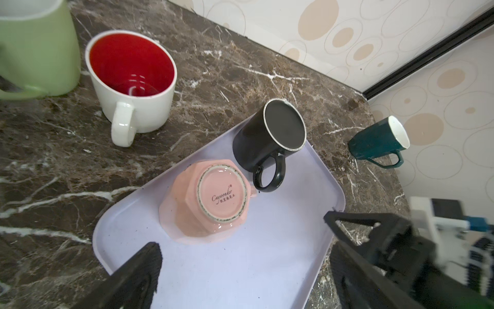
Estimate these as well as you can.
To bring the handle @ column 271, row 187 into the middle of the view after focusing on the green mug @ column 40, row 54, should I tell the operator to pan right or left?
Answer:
Right
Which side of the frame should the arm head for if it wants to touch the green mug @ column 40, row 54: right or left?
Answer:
Left
